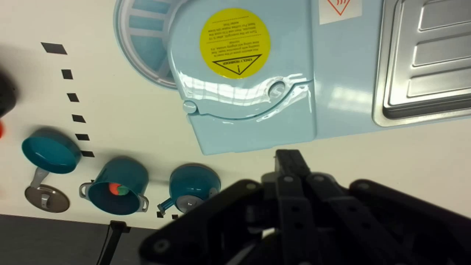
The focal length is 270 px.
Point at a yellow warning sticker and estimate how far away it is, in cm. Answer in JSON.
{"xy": [235, 43], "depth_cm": 24.4}
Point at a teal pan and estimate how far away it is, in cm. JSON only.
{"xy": [51, 151], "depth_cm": 60.4}
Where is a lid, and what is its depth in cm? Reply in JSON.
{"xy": [48, 198], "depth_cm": 70.1}
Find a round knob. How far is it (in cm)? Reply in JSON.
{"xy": [190, 106], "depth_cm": 28.8}
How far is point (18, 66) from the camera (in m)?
0.496
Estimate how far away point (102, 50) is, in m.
0.473
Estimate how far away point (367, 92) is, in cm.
27.7
